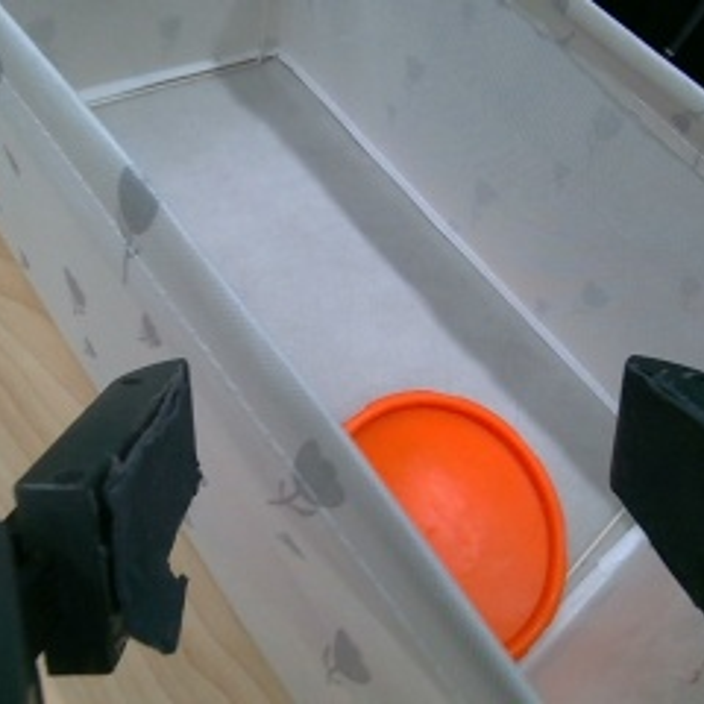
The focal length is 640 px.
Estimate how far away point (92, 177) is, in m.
0.195
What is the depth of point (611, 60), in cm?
33.2
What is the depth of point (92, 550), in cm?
6.5
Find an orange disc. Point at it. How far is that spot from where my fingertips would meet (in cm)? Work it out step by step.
Where the fingertips would meet: pixel (401, 400), depth ≈ 11.2 cm
Orange disc: pixel (473, 508), depth ≈ 35.8 cm
Forward = object depth - fingertip depth = 35.8 - 11.2 = 24.6 cm
Right of the fingertips ≈ 6.1 cm
Down from the fingertips ≈ 7.9 cm
Total distance = √(forward² + right² + down²) = √(24.6² + 6.1² + 7.9²) = 26.5 cm
